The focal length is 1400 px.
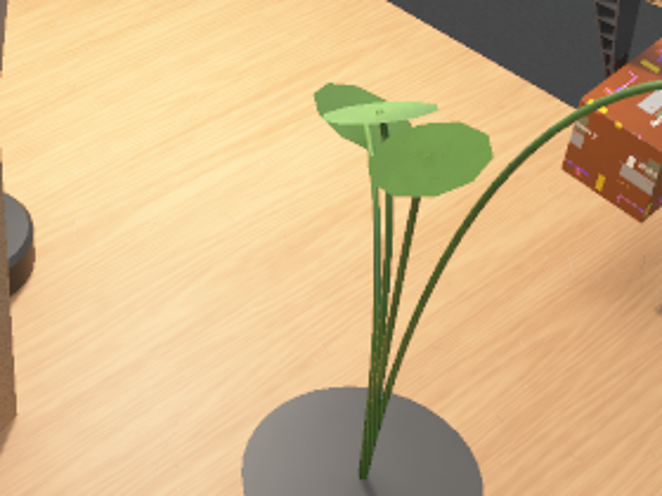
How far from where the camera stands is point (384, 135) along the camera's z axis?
662mm

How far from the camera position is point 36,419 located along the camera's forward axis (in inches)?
35.57

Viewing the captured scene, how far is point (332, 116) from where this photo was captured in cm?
68.0

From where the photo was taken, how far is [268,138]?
1152 millimetres

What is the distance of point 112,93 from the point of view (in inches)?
46.34

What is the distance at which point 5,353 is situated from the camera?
0.85 m
